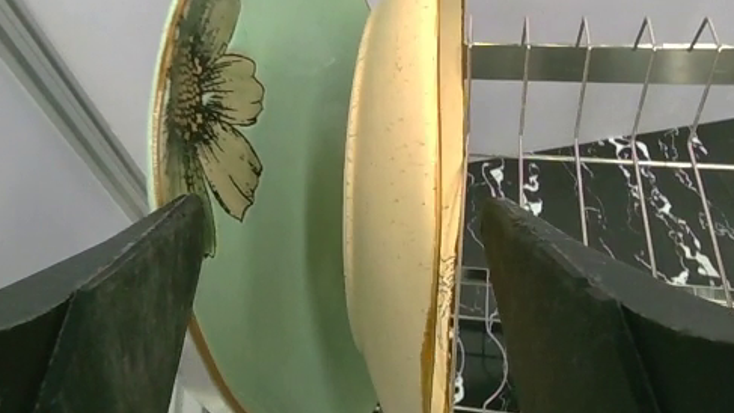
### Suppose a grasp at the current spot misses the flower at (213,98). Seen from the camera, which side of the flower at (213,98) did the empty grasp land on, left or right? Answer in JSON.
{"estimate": "right"}

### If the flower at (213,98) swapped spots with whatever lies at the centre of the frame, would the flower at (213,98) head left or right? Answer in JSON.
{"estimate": "right"}

